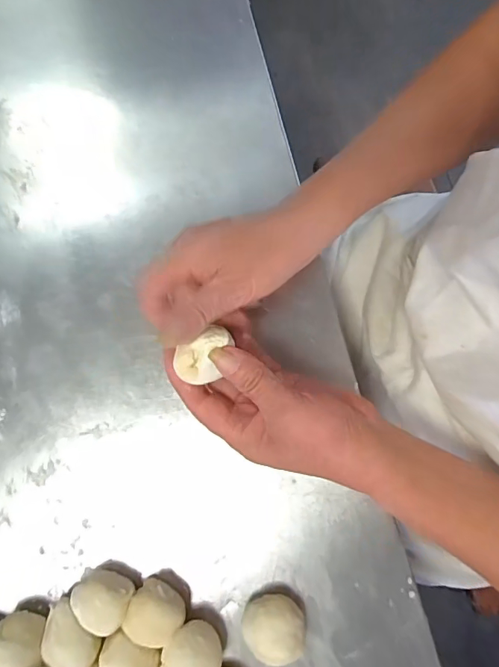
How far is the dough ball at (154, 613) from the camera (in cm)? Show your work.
Edge pixels: (173, 587), (132, 642)
Real size ≈ 5.3 cm
Size in the image = √((173 - 132)² + (642 - 587)²) = 69 px
Focal length ≈ 450 px
Distance from the camera = focal length × real size / size in the image = 450 × 5.3 / 69 = 34.6 cm
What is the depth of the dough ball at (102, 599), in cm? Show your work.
Edge pixels: (114, 570), (89, 633)
Real size ≈ 5.1 cm
Size in the image = √((114 - 89)² + (633 - 570)²) = 68 px
Distance from the camera = focal length × real size / size in the image = 450 × 5.1 / 68 = 33.8 cm
